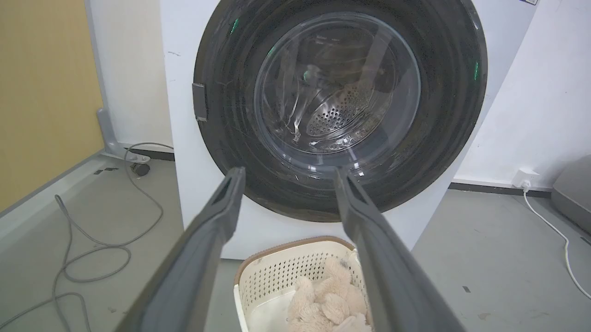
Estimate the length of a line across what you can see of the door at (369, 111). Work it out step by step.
Physical size: about 47.7 cm
Opposite edges: (207, 111), (479, 111)
Apparent size = 479 - 207 = 272 px
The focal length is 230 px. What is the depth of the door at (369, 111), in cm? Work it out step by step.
Depth = focal length * physical size / apparent size = 230 * 47.7 / 272 = 40.3 cm
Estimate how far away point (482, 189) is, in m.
1.186
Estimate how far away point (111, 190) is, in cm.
86.5
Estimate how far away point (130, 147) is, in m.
1.032
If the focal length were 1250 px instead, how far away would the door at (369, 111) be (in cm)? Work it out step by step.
Depth = focal length * physical size / apparent size = 1250 * 47.7 / 272 = 219.2 cm
